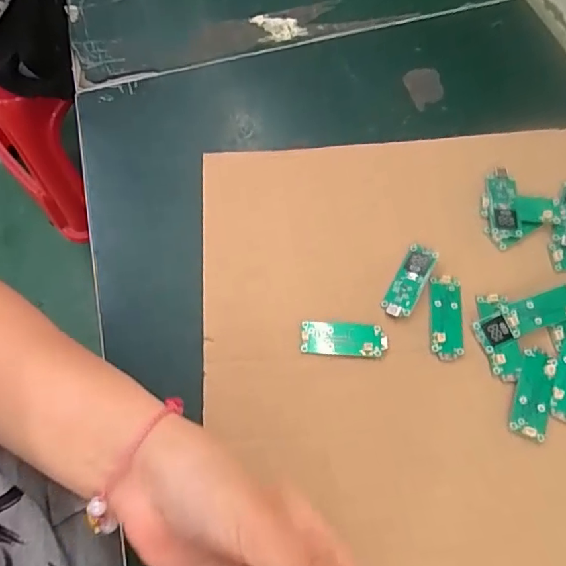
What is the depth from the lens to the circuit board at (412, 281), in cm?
32.1
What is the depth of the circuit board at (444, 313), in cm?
31.0
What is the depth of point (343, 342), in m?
0.30
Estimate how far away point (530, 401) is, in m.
0.28
